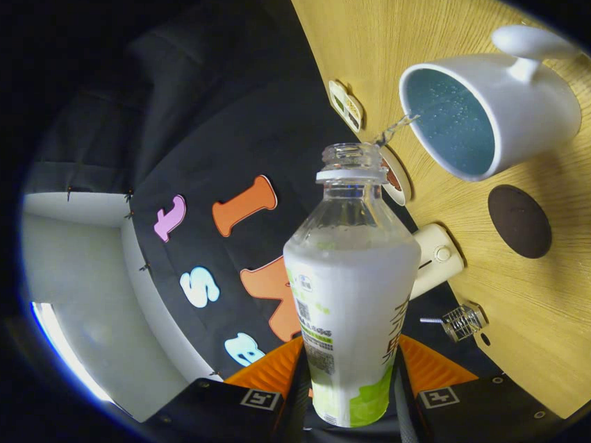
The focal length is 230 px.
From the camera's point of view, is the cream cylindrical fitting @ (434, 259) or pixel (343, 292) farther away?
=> The cream cylindrical fitting @ (434, 259)
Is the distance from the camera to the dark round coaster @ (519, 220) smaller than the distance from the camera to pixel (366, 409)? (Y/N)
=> N
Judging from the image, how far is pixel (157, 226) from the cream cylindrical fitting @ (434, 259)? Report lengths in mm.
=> 1266 millimeters
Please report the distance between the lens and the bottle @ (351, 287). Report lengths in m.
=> 0.075 meters
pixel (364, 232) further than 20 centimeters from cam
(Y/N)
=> N
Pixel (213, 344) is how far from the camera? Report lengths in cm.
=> 92.2 centimeters
